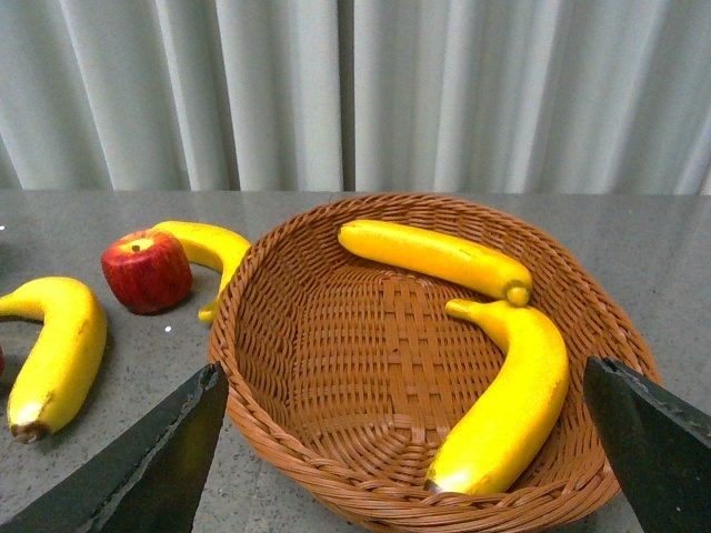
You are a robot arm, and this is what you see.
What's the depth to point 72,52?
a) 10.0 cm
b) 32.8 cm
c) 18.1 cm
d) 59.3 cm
d
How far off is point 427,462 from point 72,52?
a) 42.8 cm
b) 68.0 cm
b
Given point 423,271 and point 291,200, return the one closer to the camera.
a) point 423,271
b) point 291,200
a
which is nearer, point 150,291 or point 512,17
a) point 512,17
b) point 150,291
b
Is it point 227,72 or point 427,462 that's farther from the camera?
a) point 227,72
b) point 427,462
a
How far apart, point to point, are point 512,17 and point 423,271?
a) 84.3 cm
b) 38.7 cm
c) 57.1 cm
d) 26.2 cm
b
